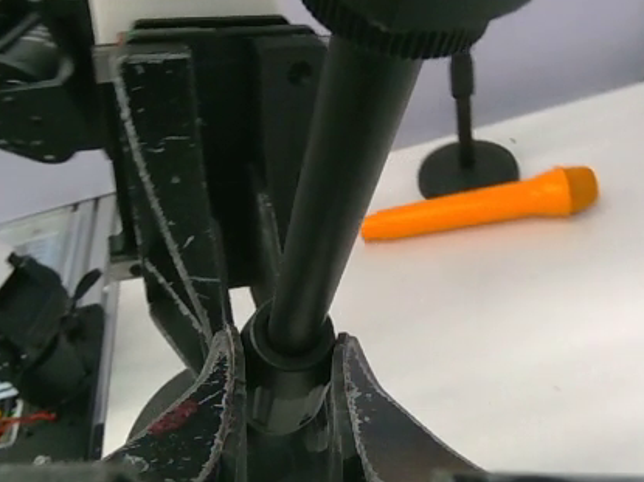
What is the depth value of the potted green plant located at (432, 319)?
not visible
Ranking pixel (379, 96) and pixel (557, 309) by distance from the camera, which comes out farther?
pixel (557, 309)
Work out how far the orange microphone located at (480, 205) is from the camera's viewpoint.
23.8 inches
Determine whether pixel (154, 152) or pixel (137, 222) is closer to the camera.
pixel (154, 152)
